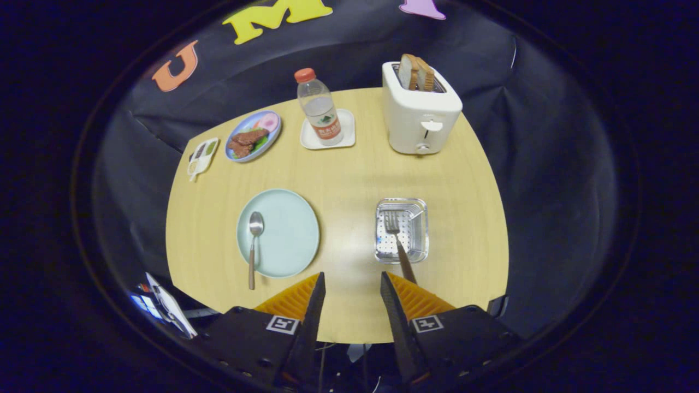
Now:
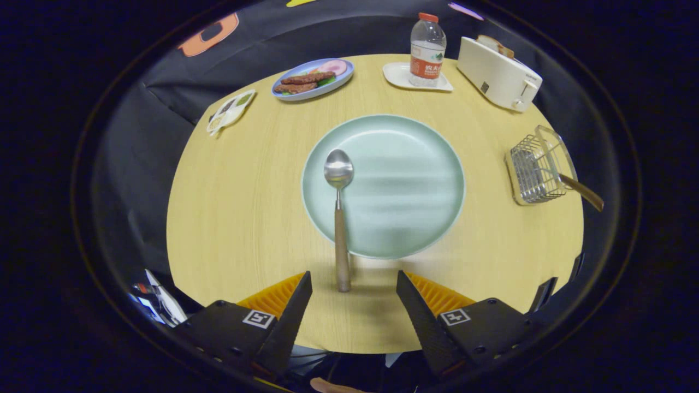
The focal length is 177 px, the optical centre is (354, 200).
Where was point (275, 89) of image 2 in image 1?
[228, 146]
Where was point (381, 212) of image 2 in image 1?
[276, 253]
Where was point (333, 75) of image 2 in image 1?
[265, 134]
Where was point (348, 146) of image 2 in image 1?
[262, 209]
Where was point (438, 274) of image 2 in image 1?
hidden
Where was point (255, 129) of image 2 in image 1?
[217, 182]
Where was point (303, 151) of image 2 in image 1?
[241, 207]
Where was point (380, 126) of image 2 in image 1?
[279, 195]
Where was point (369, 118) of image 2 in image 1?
[271, 191]
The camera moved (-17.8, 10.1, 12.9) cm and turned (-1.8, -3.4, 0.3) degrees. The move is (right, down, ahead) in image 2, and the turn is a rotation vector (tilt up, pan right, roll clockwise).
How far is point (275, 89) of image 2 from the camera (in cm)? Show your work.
Match in image 1: (228, 146)
Lens distortion: too large to triangulate
Depth by eye ≈ 30.1 cm
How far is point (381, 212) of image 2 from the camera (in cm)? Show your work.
Match in image 1: (276, 253)
Lens distortion: too large to triangulate
Depth by eye ≈ 21.4 cm
